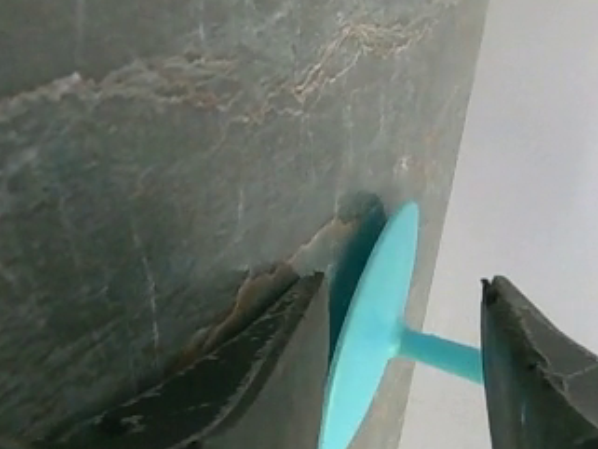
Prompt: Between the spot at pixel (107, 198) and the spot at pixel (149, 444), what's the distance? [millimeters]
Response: ~27 mm.

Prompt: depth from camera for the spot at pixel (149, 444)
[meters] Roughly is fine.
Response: ~0.07 m.

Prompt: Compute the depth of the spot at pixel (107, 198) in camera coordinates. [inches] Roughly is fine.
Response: ~3 in.

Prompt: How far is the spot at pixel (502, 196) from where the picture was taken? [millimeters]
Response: ~341 mm.

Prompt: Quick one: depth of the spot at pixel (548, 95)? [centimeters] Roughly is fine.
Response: ~33 cm.

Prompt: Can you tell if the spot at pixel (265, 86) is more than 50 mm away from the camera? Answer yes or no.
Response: Yes.

